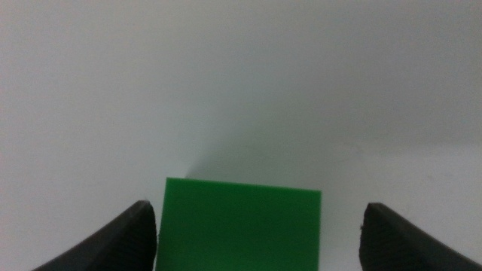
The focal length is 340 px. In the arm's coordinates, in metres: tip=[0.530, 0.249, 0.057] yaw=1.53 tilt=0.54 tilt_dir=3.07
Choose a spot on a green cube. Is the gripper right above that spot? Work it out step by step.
Green cube: at (241, 226)
Where the gripper would land: (260, 225)
Gap right in the picture ≈ -0.007 m
Gap up in the picture ≈ 0.001 m
Picture right, in the arm's axes = (cos(yaw), sin(yaw)) = (cos(1.53), sin(1.53)) = (0.041, 0.999)
Picture up, in the arm's axes = (-sin(yaw), cos(yaw)) = (-0.999, 0.041)
Move = gap right × picture right + gap up × picture up = -0.007 × (0.041, 0.999) + 0.001 × (-0.999, 0.041) = (-0.001, -0.007) m
New position = tip + move = (0.530, 0.249) + (-0.001, -0.007) = (0.529, 0.242) m
Length of the move = √((-0.001)² + (-0.007)²) = 0.007 m
Lined up (within 0.02 m)? 0.007 < 0.02, so yes
